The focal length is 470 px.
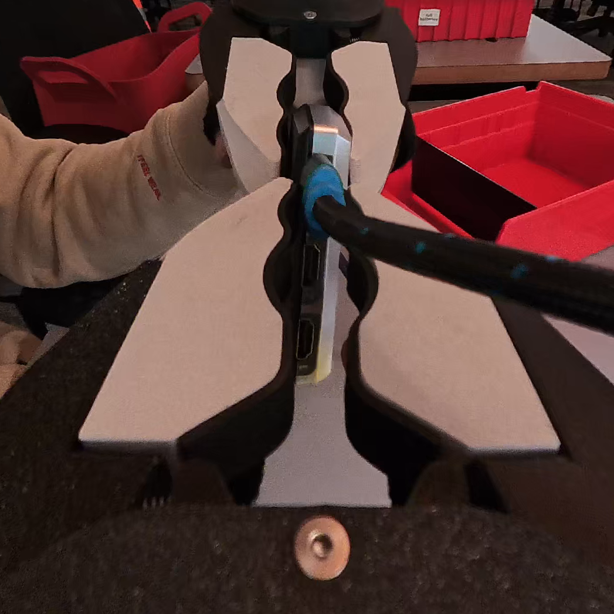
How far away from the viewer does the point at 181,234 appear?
15.19 inches

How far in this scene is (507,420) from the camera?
70 millimetres

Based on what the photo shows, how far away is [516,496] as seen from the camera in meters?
0.06

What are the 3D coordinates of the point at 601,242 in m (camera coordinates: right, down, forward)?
(0.292, -0.069, 0.453)

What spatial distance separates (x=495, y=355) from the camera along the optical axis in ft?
0.26

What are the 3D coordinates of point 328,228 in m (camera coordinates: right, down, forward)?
(0.004, -0.017, 0.095)

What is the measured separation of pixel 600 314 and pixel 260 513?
4.5 centimetres

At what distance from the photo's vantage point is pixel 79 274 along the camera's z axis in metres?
0.42

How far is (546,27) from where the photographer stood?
0.92m

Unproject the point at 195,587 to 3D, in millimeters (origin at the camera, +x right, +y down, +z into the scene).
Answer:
(-11, 26, 53)

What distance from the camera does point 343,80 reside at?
0.18 m

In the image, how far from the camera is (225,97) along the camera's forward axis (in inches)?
6.65

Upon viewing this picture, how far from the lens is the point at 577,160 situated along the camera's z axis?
55.3cm
